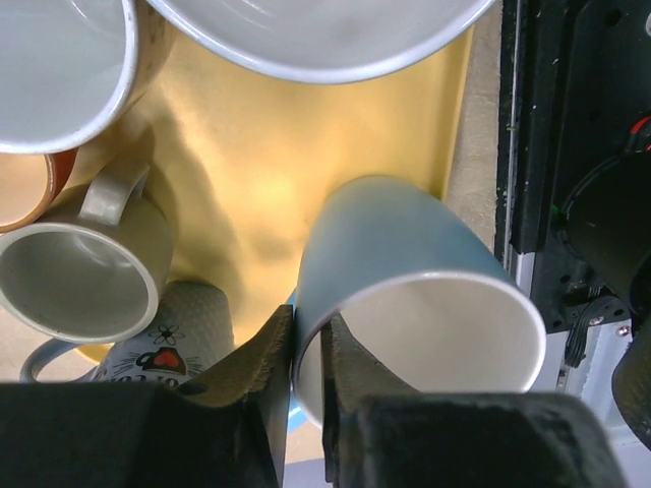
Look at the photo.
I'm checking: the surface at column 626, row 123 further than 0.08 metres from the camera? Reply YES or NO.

YES

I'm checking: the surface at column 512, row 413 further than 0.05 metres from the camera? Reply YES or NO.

NO

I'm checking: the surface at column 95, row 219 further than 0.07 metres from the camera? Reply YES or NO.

YES

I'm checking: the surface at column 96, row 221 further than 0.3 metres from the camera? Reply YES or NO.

NO

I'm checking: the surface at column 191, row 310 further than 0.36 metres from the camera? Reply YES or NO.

NO

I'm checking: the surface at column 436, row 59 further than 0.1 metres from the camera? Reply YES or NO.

YES

